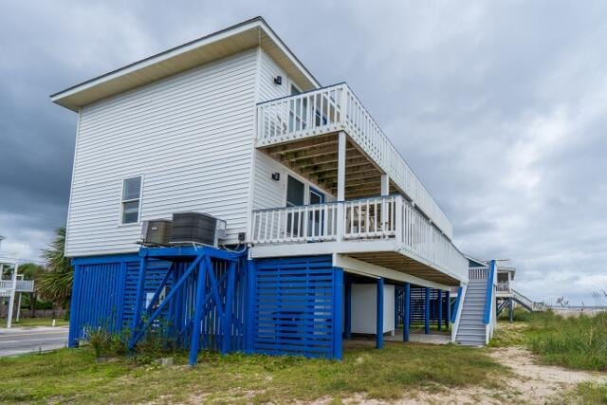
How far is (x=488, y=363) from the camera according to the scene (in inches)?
375

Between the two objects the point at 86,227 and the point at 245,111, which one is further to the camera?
the point at 86,227

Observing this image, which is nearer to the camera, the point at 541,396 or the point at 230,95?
the point at 541,396

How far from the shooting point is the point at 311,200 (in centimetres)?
1393

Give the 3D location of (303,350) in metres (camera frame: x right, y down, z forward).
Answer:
(0.01, 3.19, 9.50)

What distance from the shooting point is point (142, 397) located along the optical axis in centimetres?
612

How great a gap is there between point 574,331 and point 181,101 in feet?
44.8

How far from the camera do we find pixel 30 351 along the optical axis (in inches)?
518

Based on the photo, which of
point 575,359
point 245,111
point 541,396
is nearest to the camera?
point 541,396

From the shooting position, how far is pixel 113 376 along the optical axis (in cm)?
809

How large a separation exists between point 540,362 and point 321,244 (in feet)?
19.1

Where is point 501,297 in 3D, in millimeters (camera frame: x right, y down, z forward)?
(15121, 7252, 33719)

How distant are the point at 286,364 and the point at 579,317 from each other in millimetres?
15807

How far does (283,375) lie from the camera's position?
307 inches

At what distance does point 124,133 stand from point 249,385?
967 cm

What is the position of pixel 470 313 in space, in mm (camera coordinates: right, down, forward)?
(6305, 4180, 16609)

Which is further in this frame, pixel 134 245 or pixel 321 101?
pixel 134 245

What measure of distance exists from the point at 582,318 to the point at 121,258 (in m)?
17.2

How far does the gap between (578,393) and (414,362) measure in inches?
118

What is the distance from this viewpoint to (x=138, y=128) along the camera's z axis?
44.1 ft

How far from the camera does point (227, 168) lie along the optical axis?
37.2 ft

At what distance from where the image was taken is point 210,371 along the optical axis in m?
8.24

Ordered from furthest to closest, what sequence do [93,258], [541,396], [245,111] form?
[93,258]
[245,111]
[541,396]
